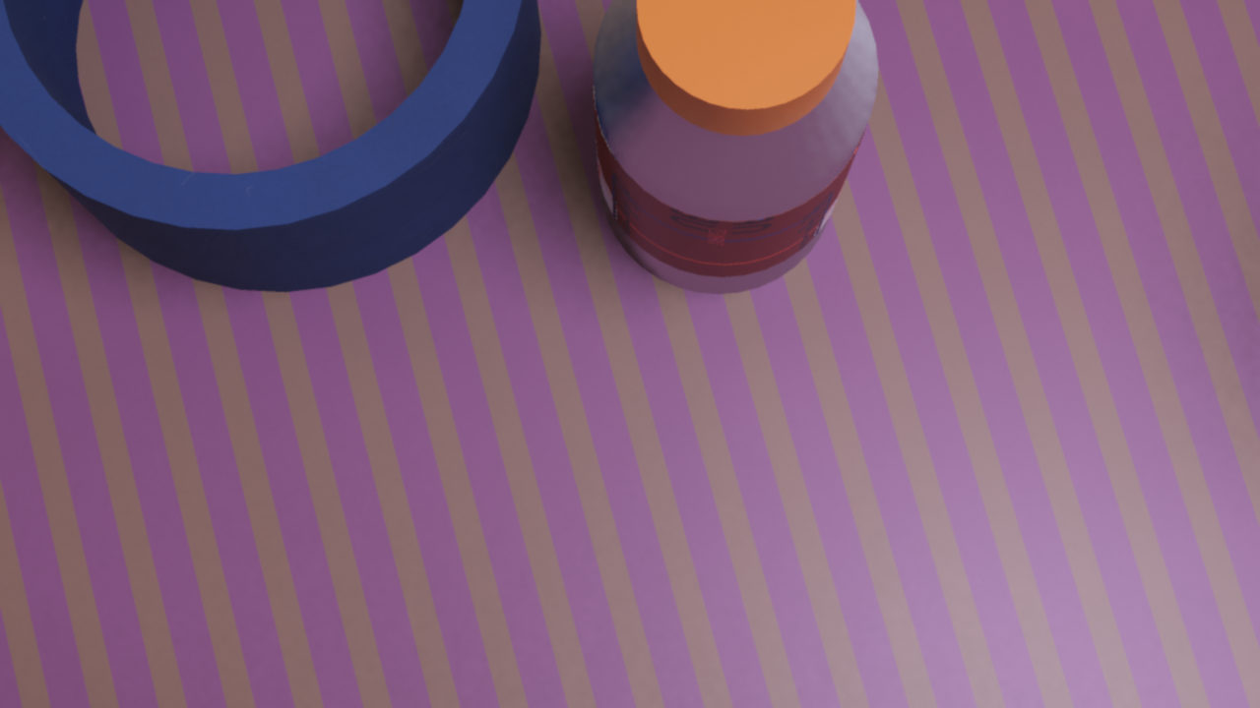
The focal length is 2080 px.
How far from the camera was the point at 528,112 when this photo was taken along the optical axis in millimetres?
376

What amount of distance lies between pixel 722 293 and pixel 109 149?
0.110 meters

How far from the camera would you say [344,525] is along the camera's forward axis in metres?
0.365

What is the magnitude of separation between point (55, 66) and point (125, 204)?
48mm

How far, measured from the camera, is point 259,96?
37.9cm

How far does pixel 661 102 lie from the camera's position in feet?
0.975

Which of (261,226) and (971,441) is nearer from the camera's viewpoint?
(261,226)

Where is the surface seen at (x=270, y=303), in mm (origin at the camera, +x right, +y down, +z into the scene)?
(-64, -9, 372)

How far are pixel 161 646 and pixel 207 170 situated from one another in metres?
0.085

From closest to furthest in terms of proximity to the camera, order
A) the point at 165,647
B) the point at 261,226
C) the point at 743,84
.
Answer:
the point at 743,84, the point at 261,226, the point at 165,647

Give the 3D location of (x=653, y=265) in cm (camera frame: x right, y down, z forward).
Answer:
(0.4, -1.5, 36.6)

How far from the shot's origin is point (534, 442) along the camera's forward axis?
1.206 feet

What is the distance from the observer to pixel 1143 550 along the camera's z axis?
1.196 feet

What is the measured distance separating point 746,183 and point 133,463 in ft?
0.425

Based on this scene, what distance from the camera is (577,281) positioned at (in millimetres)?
373

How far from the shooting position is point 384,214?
1.118 feet

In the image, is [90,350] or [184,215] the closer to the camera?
[184,215]
